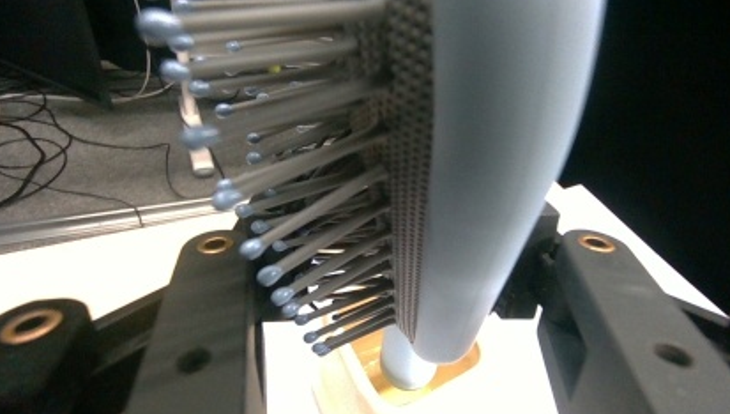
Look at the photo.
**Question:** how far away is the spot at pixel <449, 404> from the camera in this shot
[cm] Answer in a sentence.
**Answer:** The spot at pixel <449, 404> lies at roughly 20.0 centimetres from the camera.

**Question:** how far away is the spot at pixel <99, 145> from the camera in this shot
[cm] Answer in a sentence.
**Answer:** The spot at pixel <99, 145> lies at roughly 132.7 centimetres from the camera.

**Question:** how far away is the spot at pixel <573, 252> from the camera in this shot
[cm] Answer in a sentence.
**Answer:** The spot at pixel <573, 252> lies at roughly 7.7 centimetres from the camera.

